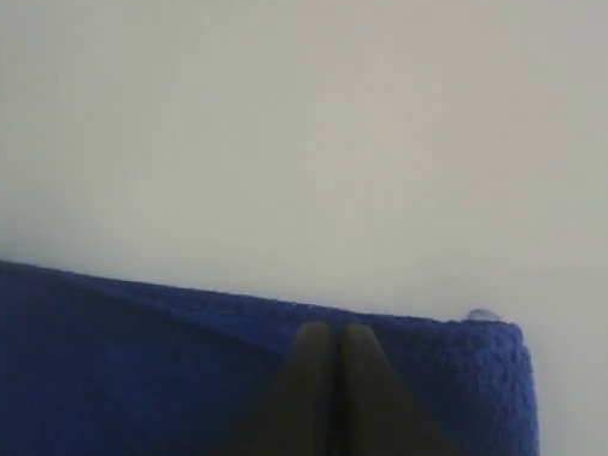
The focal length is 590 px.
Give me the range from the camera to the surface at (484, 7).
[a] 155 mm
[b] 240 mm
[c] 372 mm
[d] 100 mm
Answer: a
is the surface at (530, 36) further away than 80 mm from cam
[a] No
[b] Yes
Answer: b
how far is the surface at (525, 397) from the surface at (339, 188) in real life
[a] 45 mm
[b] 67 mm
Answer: b
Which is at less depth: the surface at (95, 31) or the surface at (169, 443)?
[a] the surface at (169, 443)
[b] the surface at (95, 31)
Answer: a
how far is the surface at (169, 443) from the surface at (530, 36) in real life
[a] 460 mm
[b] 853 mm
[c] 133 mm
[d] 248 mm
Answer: c
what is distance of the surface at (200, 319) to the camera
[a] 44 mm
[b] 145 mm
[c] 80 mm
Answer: b
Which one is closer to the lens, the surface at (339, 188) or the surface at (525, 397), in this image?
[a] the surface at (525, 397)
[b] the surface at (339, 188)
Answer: a
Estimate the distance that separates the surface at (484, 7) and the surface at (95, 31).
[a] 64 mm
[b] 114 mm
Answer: b
